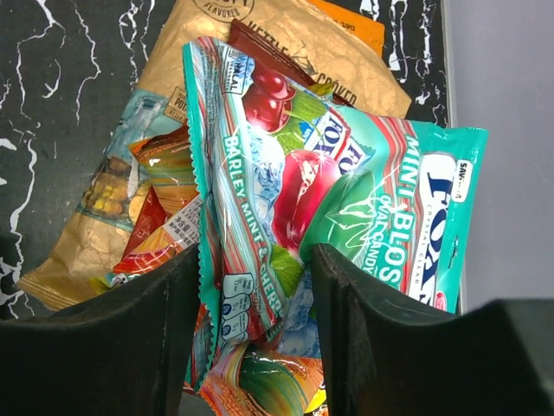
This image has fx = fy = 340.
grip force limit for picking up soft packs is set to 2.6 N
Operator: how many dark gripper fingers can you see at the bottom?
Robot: two
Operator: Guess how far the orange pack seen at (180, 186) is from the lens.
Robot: 18.5 centimeters
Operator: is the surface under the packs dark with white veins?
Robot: yes, it is
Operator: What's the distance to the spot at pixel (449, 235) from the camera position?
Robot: 17.1 centimeters
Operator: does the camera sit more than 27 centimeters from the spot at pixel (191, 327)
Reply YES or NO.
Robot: NO
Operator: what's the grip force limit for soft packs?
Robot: 2.6 N
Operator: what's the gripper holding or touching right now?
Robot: a teal candy pack with red fruit pictures
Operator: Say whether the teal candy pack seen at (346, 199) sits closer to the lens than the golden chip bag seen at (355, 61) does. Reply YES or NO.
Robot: YES
